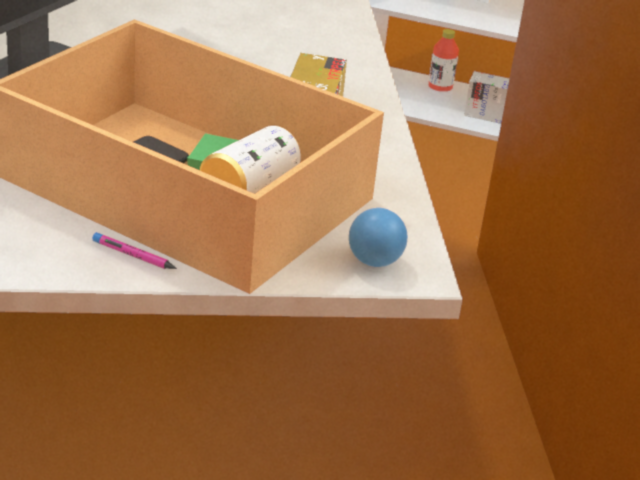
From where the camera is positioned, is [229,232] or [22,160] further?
[22,160]

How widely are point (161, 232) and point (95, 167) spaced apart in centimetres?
10.6

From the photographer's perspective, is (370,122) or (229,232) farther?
(370,122)

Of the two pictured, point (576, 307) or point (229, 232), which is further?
point (576, 307)

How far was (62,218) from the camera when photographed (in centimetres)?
144.8

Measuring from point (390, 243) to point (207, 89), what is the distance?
14.68 inches

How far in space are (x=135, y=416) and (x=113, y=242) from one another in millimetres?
789

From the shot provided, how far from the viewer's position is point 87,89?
5.234ft

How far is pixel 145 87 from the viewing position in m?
1.668

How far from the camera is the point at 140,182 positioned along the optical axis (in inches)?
54.19

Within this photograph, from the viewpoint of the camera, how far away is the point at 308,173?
1.370m

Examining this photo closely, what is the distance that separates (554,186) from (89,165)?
97.1cm

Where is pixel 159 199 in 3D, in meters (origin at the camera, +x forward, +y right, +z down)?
(1.371, -0.175, -0.044)

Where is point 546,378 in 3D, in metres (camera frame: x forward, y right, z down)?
(2.146, 0.387, 0.237)

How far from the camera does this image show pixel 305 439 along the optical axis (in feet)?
6.940

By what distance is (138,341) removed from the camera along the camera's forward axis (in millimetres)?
2295

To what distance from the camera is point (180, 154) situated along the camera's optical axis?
5.159 feet
